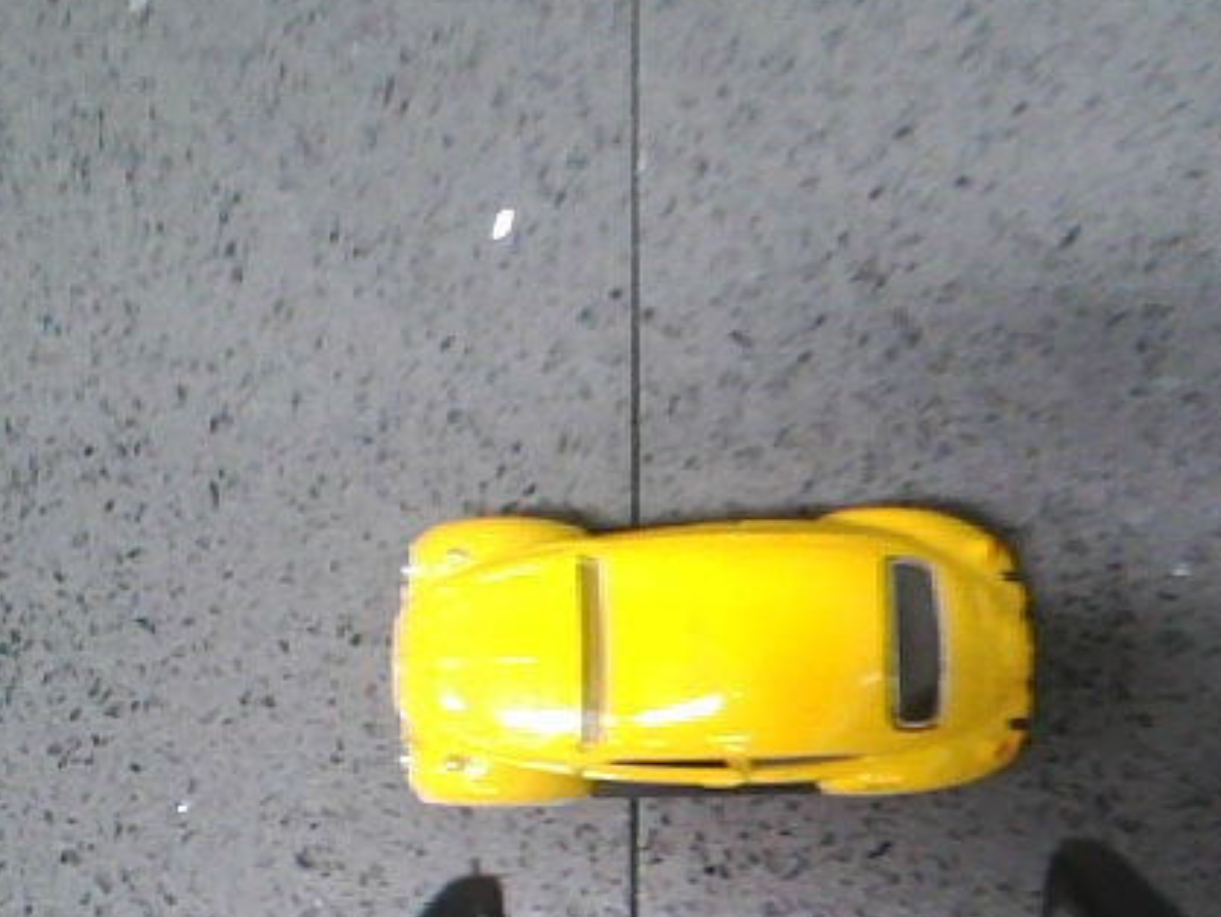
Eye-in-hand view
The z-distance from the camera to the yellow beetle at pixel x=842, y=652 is 22cm.
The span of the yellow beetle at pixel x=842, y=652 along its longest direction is 10cm.
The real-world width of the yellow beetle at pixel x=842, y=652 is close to 4cm.
